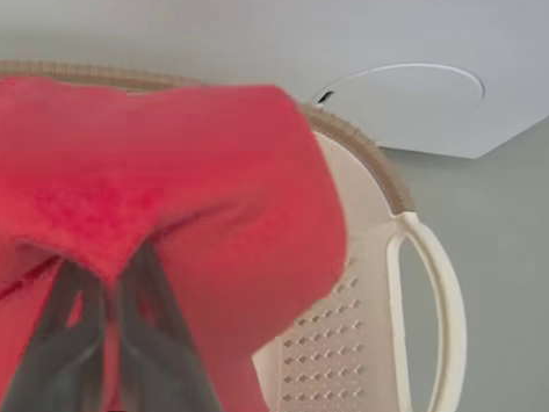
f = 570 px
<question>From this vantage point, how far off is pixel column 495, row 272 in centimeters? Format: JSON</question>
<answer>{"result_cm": 53.3}</answer>
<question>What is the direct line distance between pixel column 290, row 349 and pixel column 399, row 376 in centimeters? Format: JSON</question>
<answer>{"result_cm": 10.9}</answer>
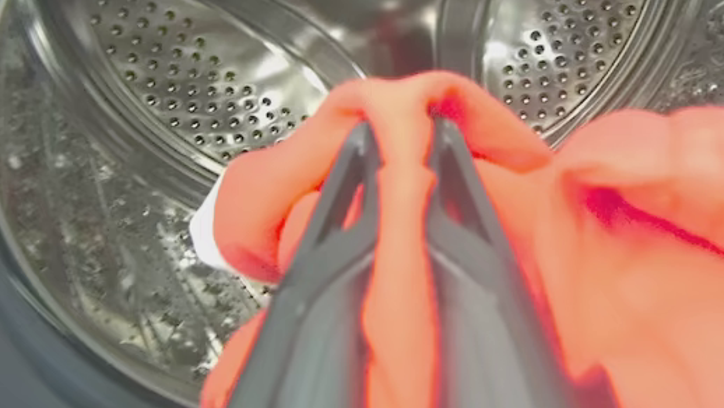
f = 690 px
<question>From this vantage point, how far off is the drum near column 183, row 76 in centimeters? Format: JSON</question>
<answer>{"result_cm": 57.9}</answer>
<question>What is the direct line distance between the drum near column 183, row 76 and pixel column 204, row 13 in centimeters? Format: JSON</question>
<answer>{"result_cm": 6.1}</answer>
